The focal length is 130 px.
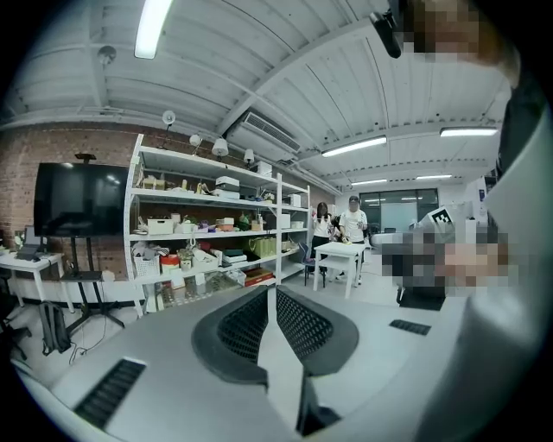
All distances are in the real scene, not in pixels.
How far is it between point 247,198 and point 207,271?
994 mm

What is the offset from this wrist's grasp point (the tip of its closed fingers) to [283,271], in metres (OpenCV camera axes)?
(0.203, 0.943, 2.292)

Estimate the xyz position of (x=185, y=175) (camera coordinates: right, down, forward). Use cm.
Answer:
(-125.1, -63.3, 161.9)

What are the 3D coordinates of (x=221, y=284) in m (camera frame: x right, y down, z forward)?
(-0.419, 0.532, 0.968)

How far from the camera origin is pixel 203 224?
1.351 meters

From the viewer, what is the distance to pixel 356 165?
129.88 inches

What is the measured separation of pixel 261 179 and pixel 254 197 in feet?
1.210

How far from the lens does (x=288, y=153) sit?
7.950 feet

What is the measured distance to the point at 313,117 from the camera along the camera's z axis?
175.8 cm

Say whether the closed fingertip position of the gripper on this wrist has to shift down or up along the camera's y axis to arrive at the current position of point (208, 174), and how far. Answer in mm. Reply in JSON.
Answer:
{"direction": "up", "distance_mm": 699}

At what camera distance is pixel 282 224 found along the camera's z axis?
220.3 cm

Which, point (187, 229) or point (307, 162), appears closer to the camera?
point (187, 229)

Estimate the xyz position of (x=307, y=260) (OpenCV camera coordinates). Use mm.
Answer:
(614, 729, 2242)

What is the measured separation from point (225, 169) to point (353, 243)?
244.0 centimetres

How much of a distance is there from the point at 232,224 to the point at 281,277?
4.068 feet

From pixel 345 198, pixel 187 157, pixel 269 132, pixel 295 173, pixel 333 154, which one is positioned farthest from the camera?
pixel 345 198

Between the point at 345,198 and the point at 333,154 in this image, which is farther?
the point at 345,198

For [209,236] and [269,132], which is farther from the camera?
[269,132]

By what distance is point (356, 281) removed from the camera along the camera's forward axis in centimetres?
190.0

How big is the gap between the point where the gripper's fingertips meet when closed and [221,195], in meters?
1.486

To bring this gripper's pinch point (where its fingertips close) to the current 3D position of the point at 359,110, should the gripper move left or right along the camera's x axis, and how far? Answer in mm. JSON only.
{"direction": "right", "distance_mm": 1312}

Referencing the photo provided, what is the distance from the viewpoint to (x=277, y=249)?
2092mm

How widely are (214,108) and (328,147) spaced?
2.248 m

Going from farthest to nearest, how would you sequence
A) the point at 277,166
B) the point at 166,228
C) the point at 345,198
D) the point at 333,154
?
the point at 345,198
the point at 277,166
the point at 333,154
the point at 166,228

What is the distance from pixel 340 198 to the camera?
5459mm

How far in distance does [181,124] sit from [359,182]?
4.772m

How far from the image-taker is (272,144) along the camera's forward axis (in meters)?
2.119
